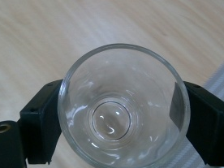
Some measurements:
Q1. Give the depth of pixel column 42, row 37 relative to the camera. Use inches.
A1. about 9.7 inches

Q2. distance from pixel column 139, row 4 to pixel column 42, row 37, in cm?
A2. about 15.7 centimetres

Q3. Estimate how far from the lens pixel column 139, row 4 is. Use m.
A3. about 0.279 metres

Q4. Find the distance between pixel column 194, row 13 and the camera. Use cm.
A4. about 28.6 centimetres

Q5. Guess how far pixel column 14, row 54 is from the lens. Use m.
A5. about 0.234 metres

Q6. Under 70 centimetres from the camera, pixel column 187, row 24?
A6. yes

